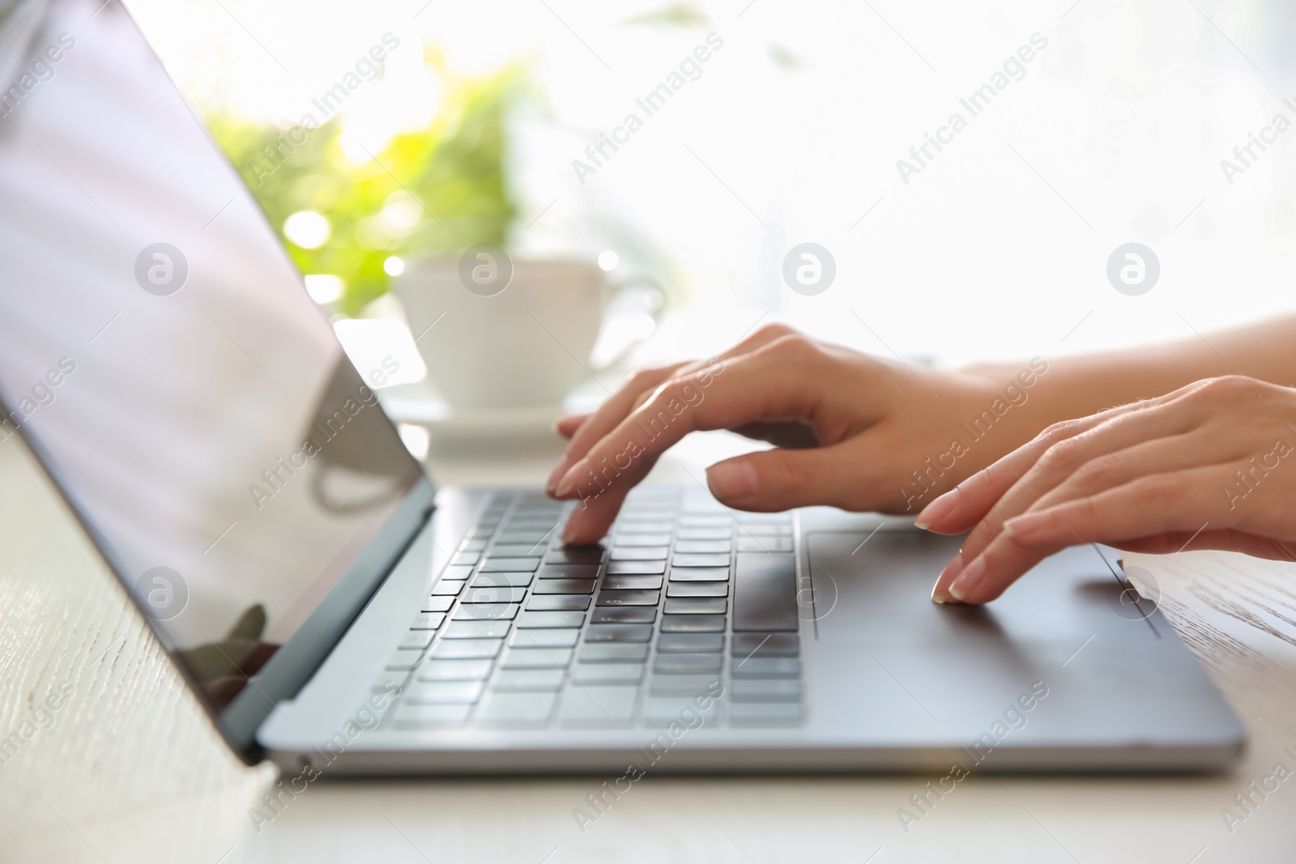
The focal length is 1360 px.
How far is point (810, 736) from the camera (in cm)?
29.5
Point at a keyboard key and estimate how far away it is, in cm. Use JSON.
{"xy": [432, 715], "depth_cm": 30.9}
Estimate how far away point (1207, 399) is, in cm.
37.1
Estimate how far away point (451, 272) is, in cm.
56.3
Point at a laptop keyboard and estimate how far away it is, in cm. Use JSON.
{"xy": [608, 623], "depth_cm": 35.5}
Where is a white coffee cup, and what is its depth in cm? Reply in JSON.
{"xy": [505, 326], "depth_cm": 56.9}
